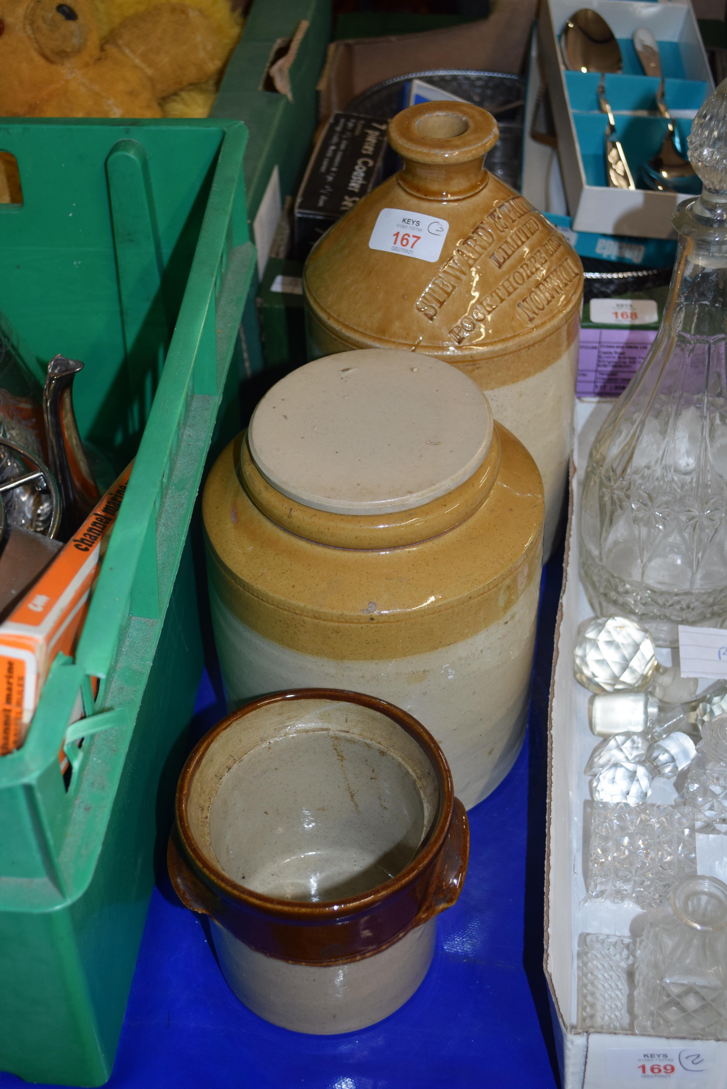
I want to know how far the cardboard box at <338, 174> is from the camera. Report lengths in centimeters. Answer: About 128.4 cm.
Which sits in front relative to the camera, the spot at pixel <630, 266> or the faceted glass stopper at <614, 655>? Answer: The faceted glass stopper at <614, 655> is in front.
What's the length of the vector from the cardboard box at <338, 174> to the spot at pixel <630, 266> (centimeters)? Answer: ~25.8 cm
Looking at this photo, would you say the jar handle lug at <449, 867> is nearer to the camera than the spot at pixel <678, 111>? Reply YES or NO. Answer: YES
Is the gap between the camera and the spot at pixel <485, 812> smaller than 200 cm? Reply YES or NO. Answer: YES
